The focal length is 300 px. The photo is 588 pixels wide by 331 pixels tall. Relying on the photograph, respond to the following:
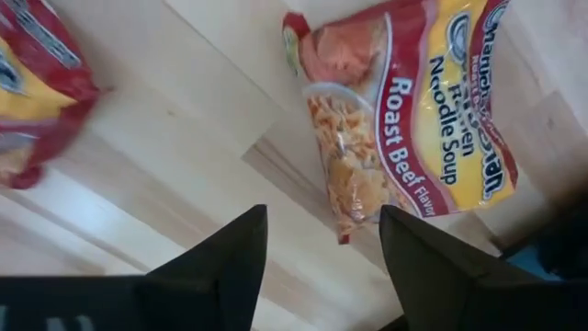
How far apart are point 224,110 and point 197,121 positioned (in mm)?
19

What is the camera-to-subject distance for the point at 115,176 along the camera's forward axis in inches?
7.92

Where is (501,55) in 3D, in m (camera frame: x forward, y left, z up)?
(0.181, -0.125, 0.069)

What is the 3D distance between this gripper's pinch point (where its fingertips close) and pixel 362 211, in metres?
0.071

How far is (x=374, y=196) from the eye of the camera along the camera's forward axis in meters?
0.170

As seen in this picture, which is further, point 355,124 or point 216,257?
point 355,124

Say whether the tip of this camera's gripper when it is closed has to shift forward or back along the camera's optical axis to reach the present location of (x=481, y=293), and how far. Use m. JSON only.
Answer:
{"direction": "back", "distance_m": 0.054}

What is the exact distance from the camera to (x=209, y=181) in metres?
0.208

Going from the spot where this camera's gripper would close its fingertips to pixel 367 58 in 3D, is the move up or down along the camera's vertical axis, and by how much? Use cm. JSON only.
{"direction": "up", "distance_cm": 7.0}

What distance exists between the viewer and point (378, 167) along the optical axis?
0.162 metres

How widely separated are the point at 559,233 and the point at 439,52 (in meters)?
0.181

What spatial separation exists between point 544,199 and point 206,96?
267 millimetres

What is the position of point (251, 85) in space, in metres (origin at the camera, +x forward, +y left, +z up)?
(0.180, 0.028, 0.050)

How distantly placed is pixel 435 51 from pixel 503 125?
102mm

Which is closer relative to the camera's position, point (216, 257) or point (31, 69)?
point (216, 257)

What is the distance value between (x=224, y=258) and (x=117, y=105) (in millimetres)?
158

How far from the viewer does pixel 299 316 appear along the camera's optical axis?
0.279 meters

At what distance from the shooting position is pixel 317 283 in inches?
10.27

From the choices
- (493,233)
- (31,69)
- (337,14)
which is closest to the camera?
(31,69)

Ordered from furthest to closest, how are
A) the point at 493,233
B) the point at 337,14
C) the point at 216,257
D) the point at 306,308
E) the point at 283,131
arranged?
the point at 306,308, the point at 493,233, the point at 283,131, the point at 337,14, the point at 216,257

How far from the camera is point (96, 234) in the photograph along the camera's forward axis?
0.727 ft

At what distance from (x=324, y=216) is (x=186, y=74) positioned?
0.451ft

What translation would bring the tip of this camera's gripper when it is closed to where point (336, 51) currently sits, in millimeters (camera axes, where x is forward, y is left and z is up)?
(31, -8, 73)

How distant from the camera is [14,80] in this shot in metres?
0.131

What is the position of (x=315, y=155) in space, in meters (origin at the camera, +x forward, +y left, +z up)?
(0.204, -0.012, 0.008)

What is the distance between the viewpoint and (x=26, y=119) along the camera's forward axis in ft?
0.466

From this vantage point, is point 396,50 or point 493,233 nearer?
point 396,50
